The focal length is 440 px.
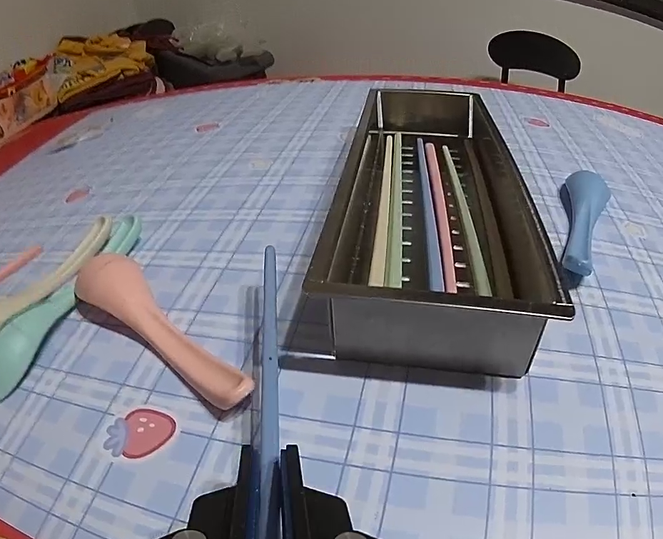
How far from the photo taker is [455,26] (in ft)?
3.665

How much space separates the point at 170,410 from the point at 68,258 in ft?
0.487

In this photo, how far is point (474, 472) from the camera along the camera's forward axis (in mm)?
133

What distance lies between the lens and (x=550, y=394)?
156 mm

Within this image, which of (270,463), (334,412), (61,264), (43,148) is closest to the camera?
(270,463)

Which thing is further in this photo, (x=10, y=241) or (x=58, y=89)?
(x=58, y=89)

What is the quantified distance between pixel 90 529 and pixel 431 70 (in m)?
1.361

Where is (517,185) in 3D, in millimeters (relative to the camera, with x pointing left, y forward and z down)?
(-97, 212, -46)

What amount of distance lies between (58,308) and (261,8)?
4.193 feet

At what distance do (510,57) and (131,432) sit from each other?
3.914 ft

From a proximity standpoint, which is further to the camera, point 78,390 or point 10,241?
point 10,241

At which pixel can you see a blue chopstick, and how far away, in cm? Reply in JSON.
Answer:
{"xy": [269, 328], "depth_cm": 16.5}

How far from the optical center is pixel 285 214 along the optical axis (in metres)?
0.278

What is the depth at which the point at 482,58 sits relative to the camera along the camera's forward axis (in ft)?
3.795

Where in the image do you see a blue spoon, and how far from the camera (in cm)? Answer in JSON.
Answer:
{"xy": [583, 213], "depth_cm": 24.8}

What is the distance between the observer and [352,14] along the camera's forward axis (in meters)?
1.152

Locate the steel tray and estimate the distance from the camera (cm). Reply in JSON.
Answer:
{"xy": [434, 338], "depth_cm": 16.0}

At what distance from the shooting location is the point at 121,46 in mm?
942

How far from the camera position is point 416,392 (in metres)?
0.162

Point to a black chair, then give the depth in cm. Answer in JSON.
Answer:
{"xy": [532, 56], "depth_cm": 95.9}

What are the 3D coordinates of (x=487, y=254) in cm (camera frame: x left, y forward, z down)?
(-8.5, 23.0, -1.0)
